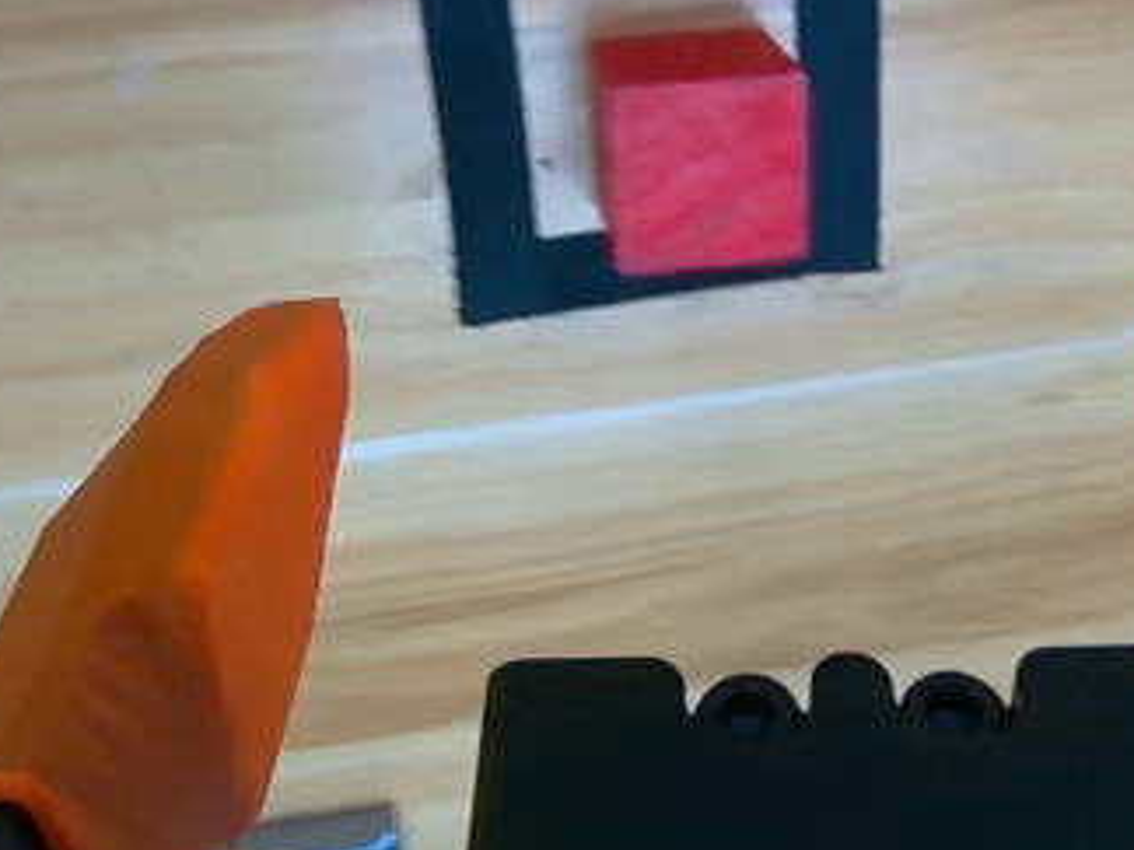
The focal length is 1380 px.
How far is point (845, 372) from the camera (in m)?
0.35
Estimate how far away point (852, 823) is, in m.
0.07
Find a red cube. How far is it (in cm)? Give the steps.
Location: (701, 110)
Edge pixels: (696, 34), (711, 268)
Apparent span = sqrt((711 - 696)^2 + (268 - 34)^2) = 234 px
True span ≈ 5.0 cm
Distance from the camera = focal length * true span / apparent span = 1380 * 5.0 / 234 = 29.5 cm
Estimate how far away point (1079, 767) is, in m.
0.07
